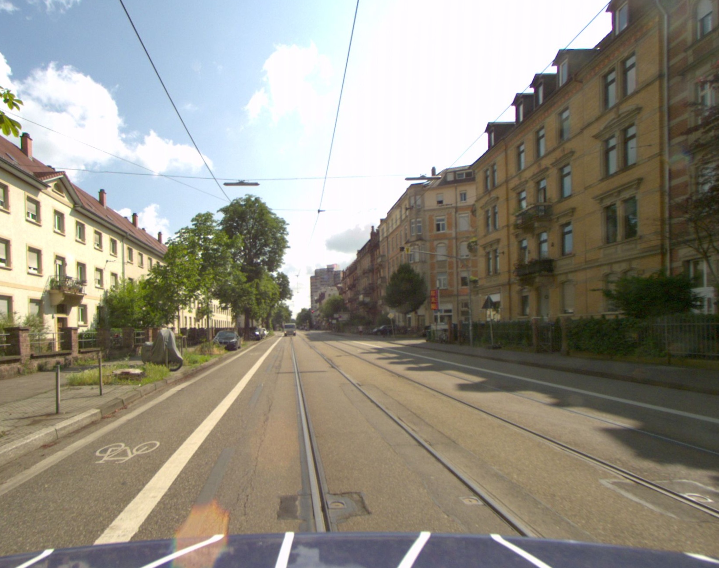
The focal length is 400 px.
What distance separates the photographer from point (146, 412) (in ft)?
25.2

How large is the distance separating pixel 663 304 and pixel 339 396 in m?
13.8

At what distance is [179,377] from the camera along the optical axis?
12.2 metres

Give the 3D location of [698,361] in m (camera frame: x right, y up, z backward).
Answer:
(9.27, -2.29, -12.99)

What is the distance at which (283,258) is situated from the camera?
45488 mm

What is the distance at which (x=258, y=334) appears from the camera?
1828 inches

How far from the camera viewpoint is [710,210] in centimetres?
1060

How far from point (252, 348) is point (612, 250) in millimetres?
23411

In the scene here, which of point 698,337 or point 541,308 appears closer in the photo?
point 698,337

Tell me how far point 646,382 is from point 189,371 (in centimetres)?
1357

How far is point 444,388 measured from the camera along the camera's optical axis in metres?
10.3

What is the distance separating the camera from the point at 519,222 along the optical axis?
31332 millimetres

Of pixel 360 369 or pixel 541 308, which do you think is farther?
pixel 541 308

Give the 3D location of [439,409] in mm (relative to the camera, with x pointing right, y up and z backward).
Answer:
(1438, -2415, -7838)

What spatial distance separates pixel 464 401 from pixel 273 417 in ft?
13.2

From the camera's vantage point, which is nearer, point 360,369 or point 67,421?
point 67,421

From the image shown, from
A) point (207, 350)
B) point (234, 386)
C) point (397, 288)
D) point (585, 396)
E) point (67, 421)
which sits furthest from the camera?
point (397, 288)

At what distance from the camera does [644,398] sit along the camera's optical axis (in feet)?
30.6

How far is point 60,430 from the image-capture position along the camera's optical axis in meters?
5.65

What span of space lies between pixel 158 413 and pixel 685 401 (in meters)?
10.6

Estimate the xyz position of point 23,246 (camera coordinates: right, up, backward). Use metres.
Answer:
(-18.71, 2.21, -19.73)

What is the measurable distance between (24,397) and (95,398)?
1902 mm

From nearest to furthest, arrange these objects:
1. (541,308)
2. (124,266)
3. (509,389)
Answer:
(509,389)
(541,308)
(124,266)
